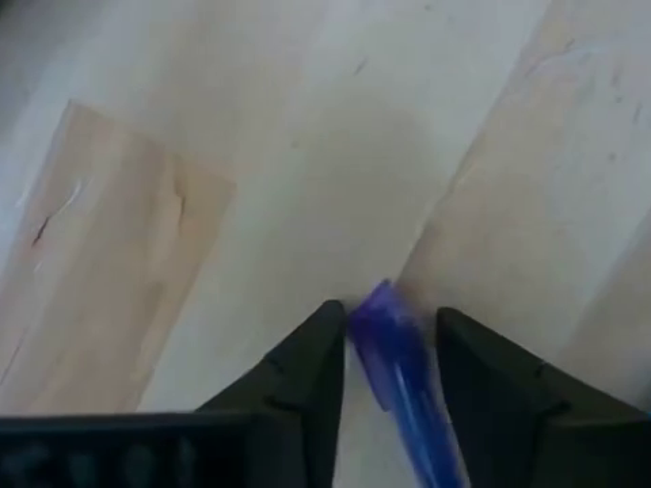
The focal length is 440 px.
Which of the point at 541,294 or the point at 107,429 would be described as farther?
the point at 541,294

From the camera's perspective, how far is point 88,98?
98 mm

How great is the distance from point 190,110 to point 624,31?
0.10 metres

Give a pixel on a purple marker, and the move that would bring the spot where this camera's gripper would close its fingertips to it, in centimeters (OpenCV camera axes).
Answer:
(389, 359), offset (-0.2, 0.7, -0.9)

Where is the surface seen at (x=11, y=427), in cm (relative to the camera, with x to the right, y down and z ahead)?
(-2.5, 1.5, 3.6)

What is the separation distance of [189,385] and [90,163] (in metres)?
0.06

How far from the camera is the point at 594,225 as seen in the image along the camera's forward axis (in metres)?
0.10

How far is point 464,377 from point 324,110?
0.06 m

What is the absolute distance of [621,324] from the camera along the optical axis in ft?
0.33

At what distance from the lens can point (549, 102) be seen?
9.3 cm

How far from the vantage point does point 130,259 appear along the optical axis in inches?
4.12

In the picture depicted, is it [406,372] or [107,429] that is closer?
[107,429]

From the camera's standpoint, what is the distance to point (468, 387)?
82 mm

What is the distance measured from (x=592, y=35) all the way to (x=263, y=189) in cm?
7.8

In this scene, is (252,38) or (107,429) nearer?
(107,429)

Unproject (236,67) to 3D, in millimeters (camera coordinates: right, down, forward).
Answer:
(-19, -38, 95)

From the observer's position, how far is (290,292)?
104 millimetres

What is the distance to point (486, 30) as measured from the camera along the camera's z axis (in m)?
0.09
